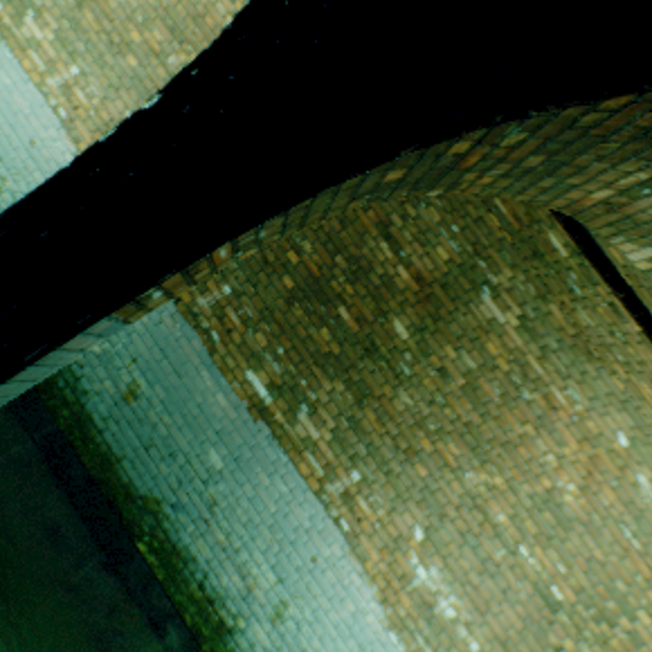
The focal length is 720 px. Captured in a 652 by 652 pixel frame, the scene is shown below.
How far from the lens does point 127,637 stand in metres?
6.55

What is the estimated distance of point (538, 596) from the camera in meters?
7.17

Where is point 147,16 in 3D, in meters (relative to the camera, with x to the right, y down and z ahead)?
(-1.84, -3.19, 6.95)

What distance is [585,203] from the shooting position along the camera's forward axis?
330 centimetres

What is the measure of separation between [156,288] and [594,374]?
4.60 m

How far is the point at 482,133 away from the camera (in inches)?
86.4

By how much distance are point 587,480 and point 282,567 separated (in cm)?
290

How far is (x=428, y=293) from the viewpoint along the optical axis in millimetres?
6692

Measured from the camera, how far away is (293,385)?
7194 millimetres

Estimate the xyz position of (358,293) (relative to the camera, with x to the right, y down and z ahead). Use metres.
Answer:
(0.29, -0.35, 6.99)

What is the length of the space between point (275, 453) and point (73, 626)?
2277 mm

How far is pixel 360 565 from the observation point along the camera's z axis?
7213mm

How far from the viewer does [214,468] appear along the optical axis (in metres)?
7.13

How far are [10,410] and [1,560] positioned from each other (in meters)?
1.56

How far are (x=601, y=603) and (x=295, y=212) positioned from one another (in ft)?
19.7

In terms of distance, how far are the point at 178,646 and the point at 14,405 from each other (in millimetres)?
2701

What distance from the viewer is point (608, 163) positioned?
8.90 feet

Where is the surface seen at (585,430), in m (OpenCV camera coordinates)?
(2.16, 0.83, 6.38)
